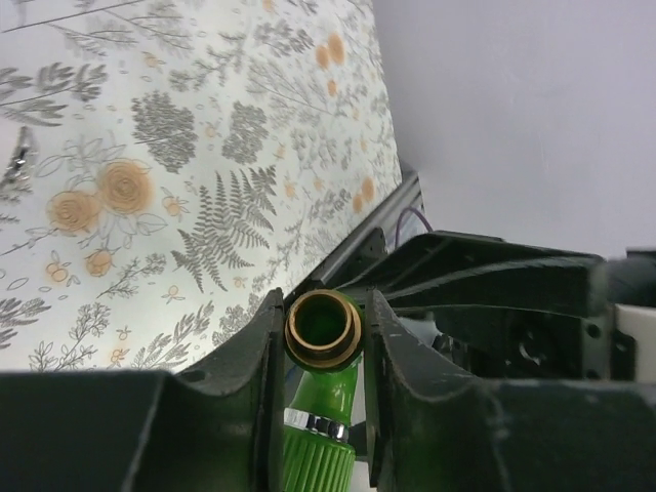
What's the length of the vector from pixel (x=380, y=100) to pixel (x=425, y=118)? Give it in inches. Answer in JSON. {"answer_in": 4.6}
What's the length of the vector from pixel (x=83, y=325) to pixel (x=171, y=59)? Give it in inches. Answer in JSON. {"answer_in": 8.4}
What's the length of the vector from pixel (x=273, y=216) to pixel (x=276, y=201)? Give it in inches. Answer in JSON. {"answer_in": 0.7}
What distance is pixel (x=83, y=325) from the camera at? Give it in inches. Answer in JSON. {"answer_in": 10.7}
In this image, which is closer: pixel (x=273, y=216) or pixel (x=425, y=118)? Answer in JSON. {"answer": "pixel (x=273, y=216)"}
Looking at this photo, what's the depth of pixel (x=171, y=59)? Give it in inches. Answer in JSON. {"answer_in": 12.6}
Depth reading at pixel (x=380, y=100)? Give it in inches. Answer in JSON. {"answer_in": 25.6}
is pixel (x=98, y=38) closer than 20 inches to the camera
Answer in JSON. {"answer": true}
